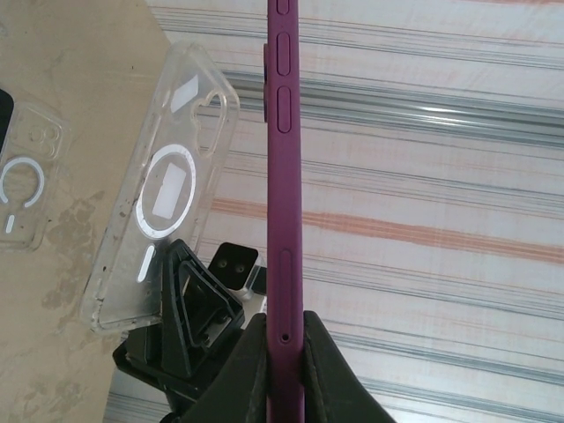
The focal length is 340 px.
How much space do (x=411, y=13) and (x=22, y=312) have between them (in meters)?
0.630

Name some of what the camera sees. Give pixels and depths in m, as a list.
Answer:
- purple phone (285, 221): 0.081 m

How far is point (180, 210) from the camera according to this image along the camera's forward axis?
8.15 inches

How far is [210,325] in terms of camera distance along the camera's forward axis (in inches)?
9.01

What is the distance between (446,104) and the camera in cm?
68.3

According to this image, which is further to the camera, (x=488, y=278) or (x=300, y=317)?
(x=488, y=278)

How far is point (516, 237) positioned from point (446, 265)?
5.94 inches

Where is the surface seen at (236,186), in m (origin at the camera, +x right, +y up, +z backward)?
(-0.088, 0.048, -0.725)

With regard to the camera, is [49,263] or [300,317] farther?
[49,263]

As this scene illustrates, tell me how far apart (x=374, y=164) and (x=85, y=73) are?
53.2 centimetres

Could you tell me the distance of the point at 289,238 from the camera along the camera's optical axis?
0.080 metres

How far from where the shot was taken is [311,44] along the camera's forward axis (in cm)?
58.4

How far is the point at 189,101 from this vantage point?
0.193 m

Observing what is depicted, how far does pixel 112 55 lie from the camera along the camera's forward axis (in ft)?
1.582

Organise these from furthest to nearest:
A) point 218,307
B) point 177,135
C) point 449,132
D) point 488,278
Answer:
1. point 449,132
2. point 488,278
3. point 218,307
4. point 177,135

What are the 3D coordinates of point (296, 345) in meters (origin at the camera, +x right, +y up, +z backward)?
(0.004, -0.030, -0.076)

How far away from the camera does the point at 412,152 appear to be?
711 millimetres

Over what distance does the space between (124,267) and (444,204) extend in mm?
665
